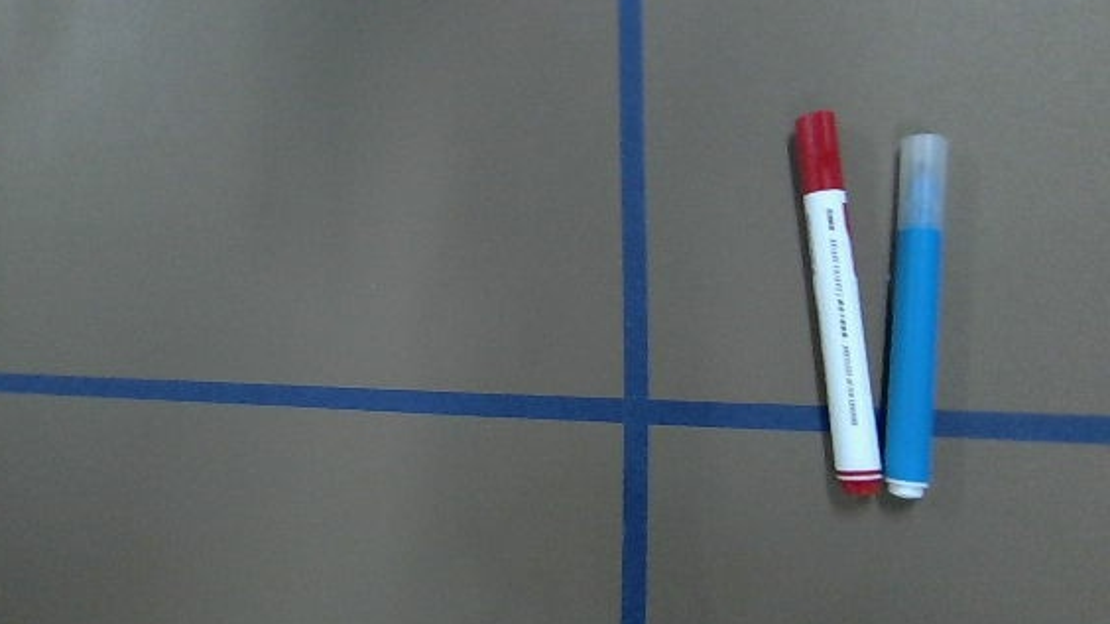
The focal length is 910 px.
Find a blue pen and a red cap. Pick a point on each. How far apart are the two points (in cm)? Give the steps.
Blue pen: at (924, 152), depth: about 33.9 cm
Red cap: at (815, 128), depth: about 35.0 cm
Gap in the image plane: about 3.8 cm
Depth gap = 35.0 - 33.9 = 1.1 cm
Distance = sqrt(gap in the image plane^2 + depth gap^2) = sqrt(3.8^2 + 1.1^2) = 4.0 cm
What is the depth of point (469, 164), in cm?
40.6
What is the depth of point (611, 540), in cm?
37.1
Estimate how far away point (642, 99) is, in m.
0.384
